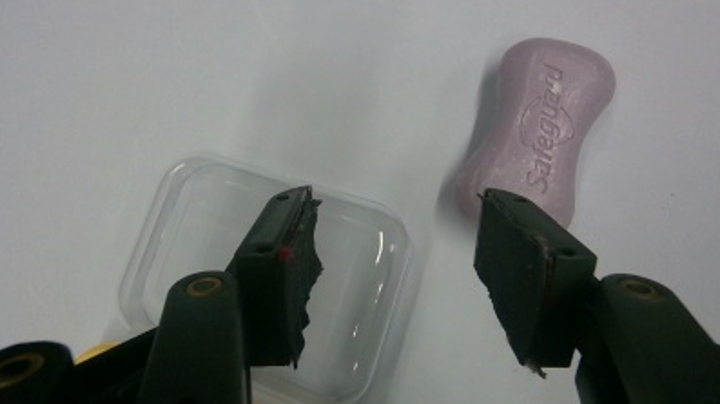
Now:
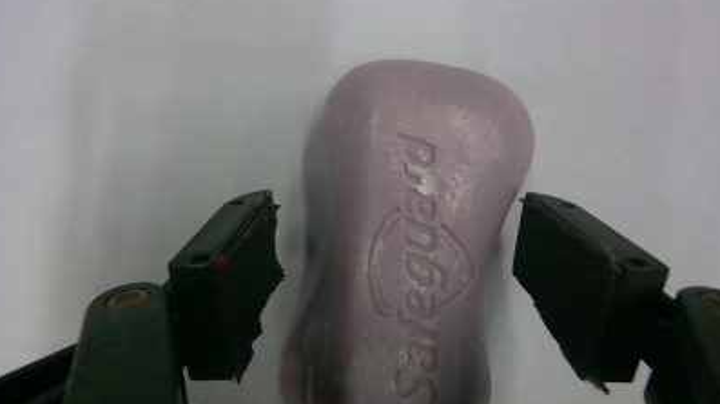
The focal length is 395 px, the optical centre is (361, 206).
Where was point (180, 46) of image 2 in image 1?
[420, 26]
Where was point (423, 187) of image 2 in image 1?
[554, 89]
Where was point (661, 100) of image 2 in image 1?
[705, 84]
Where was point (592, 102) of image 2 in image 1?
[657, 80]
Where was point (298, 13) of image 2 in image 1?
[486, 17]
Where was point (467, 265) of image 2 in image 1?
[571, 130]
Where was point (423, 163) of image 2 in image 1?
[555, 79]
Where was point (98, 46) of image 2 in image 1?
[377, 22]
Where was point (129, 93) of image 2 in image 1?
[388, 47]
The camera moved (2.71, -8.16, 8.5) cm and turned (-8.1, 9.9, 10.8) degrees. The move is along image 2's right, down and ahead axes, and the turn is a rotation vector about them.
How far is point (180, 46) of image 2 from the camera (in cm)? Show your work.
In image 1: (420, 26)
Lens distortion: small
Corrected for the turn = (420, 26) rotated by (8.1, -9.9, -10.8) degrees = (311, -48)
Disparity in x = 311 − 180 = 131 px
Pixels from centre = 311 − 361 = -50 px
Depth = (focal length × move right − pixels from centre × move ahead) ÷ disparity = (395 × 2.71 − (-50) × 8.5) ÷ 131 = (1070.45 − (-425)) ÷ 131 = 1495.45 ÷ 131 = 11.4 cm
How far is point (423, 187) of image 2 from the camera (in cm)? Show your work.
In image 1: (554, 89)
Lens distortion: small
Corrected for the turn = (554, 89) rotated by (8.1, -9.9, -10.8) degrees = (454, 7)
Disparity in y = 7 − 187 = -180 px
Pixels from centre = 7 − 206 = -199 px
Depth = (focal length × move down − pixels from centre × move ahead) ÷ disparity = (395 × (-8.16) − (-199) × 8.5) ÷ (-180) = (-3223.2 − (-1691.5)) ÷ (-180) = -1531.7 ÷ (-180) = 8.5 cm
